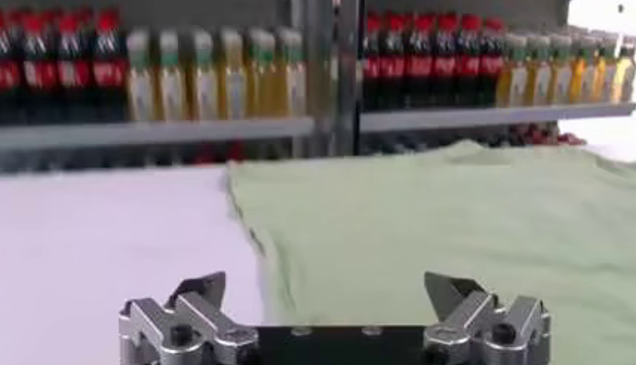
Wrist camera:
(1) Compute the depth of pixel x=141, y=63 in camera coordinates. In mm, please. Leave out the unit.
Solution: 1077
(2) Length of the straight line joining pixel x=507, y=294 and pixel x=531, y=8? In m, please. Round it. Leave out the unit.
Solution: 1.56
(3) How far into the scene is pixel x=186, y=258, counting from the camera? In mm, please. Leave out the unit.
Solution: 432
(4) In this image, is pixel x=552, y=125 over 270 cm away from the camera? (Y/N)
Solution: N
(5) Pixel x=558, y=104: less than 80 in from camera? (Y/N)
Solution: Y
